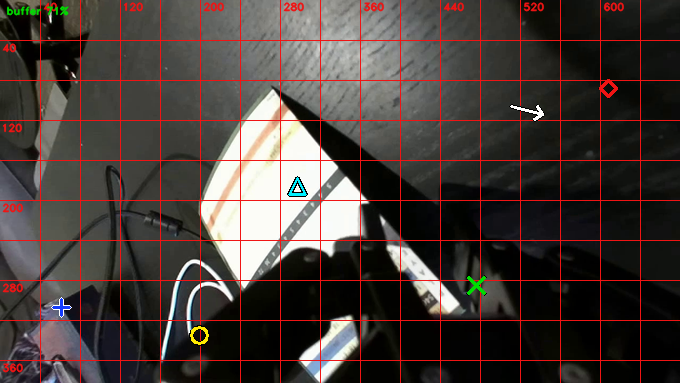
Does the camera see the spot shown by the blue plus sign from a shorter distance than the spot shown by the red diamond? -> nope
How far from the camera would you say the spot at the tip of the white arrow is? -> 6.1 inches
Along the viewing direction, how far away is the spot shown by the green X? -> 5.2 inches
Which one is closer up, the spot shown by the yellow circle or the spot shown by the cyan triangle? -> the spot shown by the yellow circle
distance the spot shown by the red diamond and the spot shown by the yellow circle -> 6.1 inches
